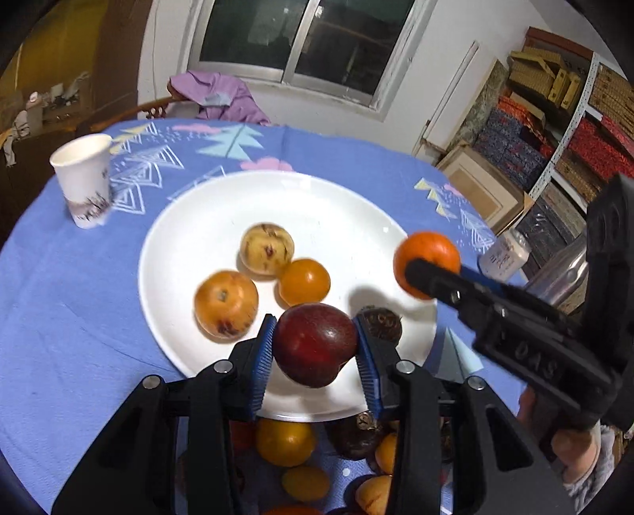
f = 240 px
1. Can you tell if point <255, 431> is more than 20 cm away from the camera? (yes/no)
no
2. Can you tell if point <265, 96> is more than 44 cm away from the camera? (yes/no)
yes
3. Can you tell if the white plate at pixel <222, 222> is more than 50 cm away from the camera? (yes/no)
no
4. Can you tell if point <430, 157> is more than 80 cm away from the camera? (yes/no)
yes
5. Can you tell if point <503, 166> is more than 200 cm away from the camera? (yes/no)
no
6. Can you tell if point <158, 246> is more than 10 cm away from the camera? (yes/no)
yes
